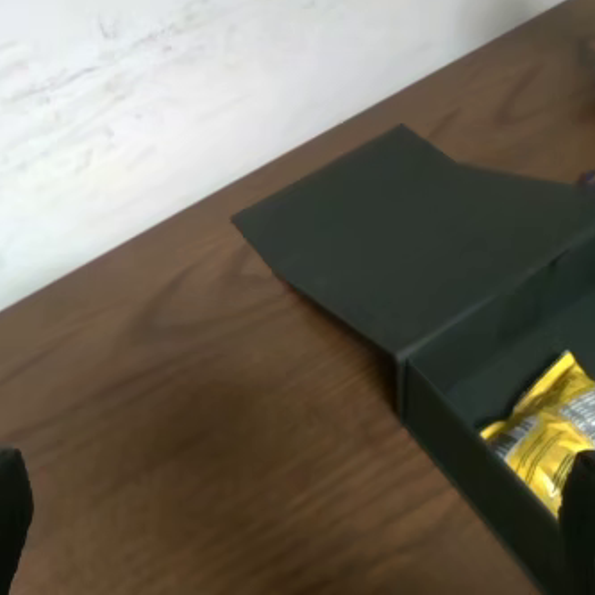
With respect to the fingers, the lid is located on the right.
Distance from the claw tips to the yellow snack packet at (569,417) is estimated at 12.2 in.
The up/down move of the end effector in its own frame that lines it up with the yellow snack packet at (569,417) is 6.3 in down.
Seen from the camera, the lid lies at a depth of 18.4 in.
